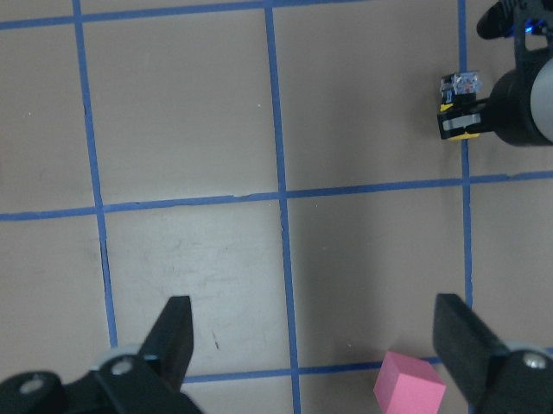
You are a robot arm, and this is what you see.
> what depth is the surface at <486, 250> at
approximately 53.0 cm
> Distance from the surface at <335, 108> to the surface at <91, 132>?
approximately 31.1 cm
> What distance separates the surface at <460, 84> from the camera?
approximately 47.2 cm
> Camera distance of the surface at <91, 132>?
approximately 51.1 cm
